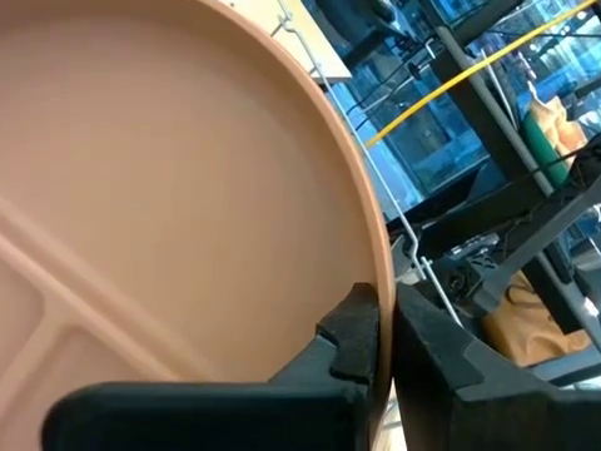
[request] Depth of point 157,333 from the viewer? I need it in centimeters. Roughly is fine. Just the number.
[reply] 13
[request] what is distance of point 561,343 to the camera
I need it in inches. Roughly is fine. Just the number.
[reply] 47
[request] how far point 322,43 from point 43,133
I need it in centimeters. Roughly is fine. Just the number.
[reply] 87
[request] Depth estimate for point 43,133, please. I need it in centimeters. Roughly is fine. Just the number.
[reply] 14
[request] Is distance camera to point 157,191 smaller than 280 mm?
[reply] Yes.
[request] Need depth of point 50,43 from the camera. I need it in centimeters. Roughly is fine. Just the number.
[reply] 13
